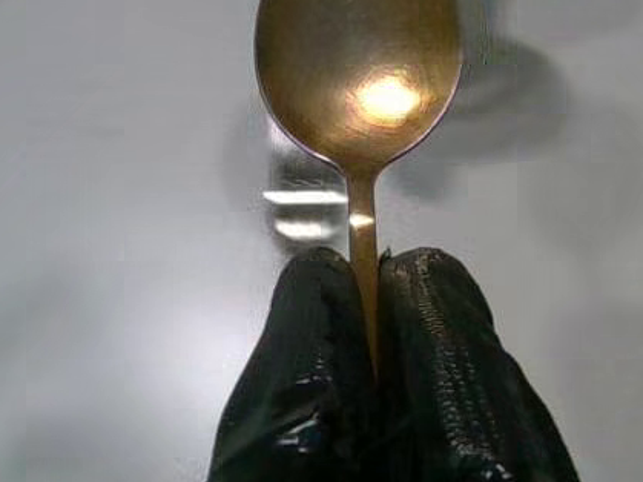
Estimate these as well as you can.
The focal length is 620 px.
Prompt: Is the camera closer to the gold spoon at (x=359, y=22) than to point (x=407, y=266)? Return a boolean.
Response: false

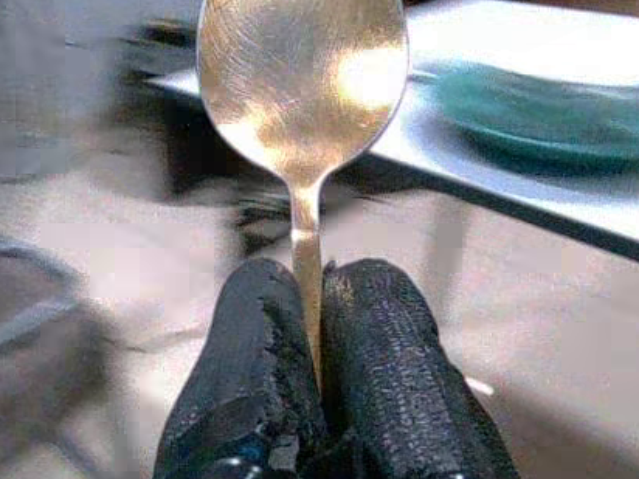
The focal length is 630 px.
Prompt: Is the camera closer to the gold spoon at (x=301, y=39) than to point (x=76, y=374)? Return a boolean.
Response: true

